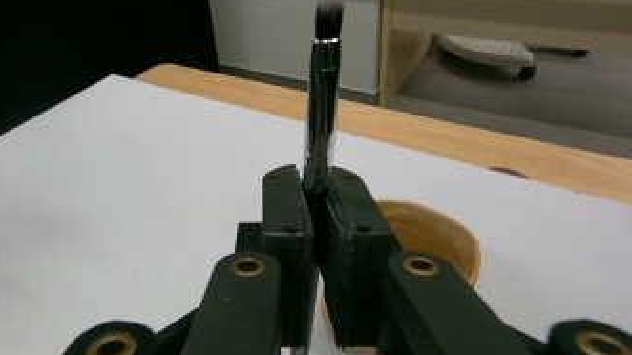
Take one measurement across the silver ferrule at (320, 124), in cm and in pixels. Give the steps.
Real span ~ 3.4 cm
Endpoints: (316, 192), (326, 41)
Span in pixels = sqrt((326 - 316)**2 + (192 - 41)**2) = 151 px
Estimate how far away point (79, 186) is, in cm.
42.3
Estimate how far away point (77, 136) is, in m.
0.501
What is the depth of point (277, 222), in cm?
8.3
